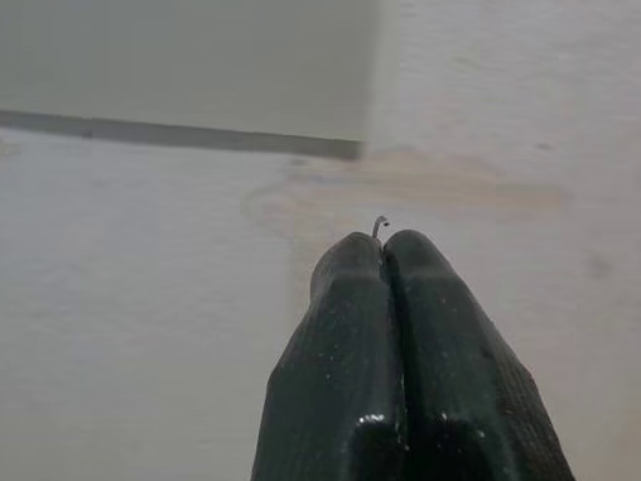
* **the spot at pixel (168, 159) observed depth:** 26.9cm
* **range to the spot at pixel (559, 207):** 27.8cm
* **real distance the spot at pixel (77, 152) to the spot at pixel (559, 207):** 26.1cm
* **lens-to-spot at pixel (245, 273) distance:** 29.7cm
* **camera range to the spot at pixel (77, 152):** 27.0cm
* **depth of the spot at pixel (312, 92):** 25.3cm
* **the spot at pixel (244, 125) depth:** 26.0cm
